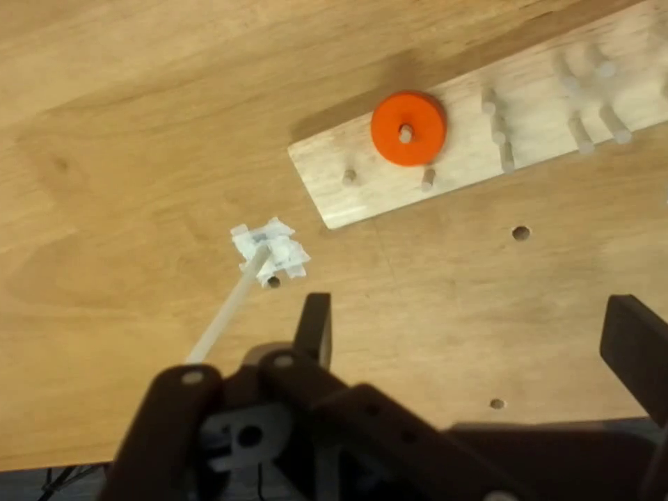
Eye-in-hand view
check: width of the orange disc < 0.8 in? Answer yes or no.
No.
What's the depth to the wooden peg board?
10.1 in.
